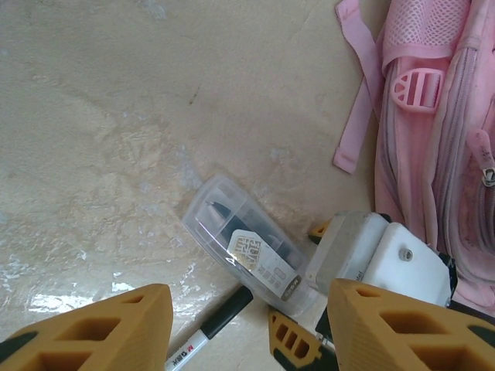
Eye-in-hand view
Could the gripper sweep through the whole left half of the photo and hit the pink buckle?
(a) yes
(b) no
(b)
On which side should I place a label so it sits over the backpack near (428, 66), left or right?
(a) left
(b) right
(b)
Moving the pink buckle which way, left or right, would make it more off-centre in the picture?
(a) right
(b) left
(a)
